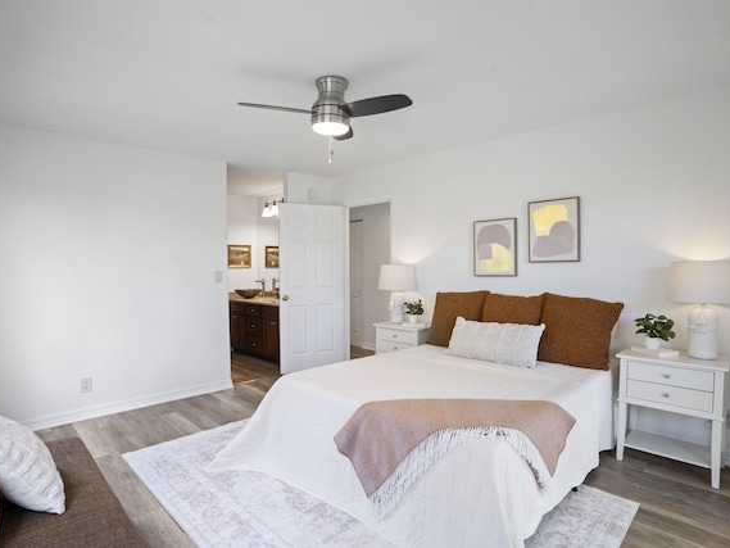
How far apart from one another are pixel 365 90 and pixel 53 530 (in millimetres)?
2603

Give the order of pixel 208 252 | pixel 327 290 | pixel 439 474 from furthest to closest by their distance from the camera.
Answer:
1. pixel 327 290
2. pixel 208 252
3. pixel 439 474

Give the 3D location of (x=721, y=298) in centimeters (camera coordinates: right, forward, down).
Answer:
(209, 251, 14)

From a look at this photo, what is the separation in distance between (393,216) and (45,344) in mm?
3458

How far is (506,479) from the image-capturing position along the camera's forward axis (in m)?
1.69

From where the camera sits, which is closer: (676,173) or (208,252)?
(676,173)

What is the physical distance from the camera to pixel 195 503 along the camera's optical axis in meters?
2.29

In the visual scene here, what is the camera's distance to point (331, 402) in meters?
2.29

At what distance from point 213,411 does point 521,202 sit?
333 centimetres

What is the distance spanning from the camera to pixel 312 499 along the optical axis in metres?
2.33

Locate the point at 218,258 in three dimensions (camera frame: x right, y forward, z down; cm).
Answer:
(-156, 443, -16)

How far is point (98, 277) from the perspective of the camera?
3.66 m

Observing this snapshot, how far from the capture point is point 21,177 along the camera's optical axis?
3.28 m

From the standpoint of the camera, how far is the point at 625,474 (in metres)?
2.67

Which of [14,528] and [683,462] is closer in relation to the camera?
[14,528]

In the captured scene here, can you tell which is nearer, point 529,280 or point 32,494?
point 32,494

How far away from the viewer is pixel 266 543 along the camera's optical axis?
198 cm

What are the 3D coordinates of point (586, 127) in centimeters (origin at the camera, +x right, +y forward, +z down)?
(173, 333, -114)

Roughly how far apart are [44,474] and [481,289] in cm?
344

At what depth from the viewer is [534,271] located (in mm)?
3659

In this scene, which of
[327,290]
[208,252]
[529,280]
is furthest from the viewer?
[327,290]

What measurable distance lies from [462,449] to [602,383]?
4.89 feet

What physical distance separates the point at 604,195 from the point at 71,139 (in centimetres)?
437
